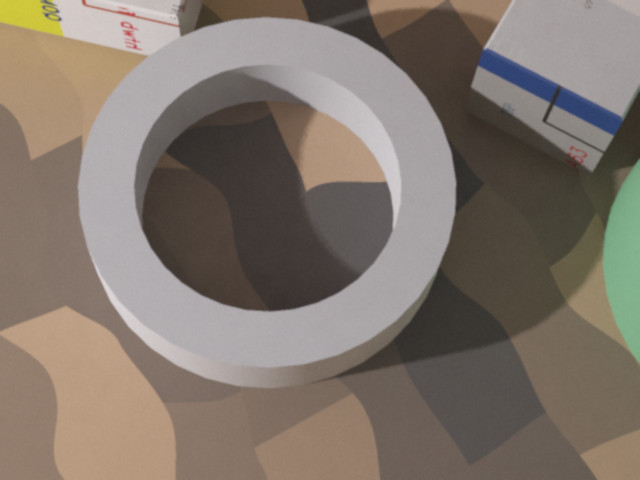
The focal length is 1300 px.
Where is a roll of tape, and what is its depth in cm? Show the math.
Location: (254, 75)
Opposite edges: (90, 131), (437, 270)
Span in pixels = √((437 − 90)² + (270 − 131)²) = 374 px
Actual span ≈ 10.7 cm
Distance from the camera = focal length × actual span / span in pixels = 1300 × 10.7 / 374 = 37.2 cm
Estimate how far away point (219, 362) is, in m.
0.352
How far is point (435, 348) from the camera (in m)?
0.379
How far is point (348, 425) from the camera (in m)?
0.370
